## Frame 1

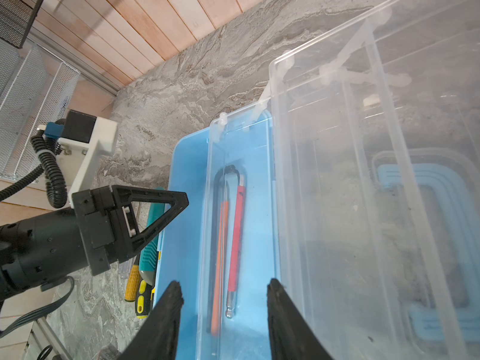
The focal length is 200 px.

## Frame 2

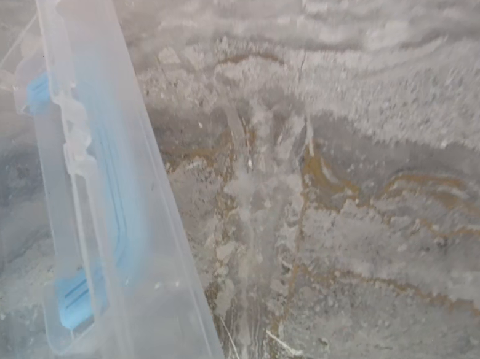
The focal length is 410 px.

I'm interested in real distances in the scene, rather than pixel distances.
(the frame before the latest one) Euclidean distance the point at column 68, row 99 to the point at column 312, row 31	25.6 in.
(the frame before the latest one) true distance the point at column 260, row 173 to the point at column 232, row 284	5.5 in.
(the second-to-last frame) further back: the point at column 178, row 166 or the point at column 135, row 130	The point at column 135, row 130.
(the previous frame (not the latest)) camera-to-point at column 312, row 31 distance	12.2 in.
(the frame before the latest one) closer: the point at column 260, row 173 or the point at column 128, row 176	The point at column 260, row 173.
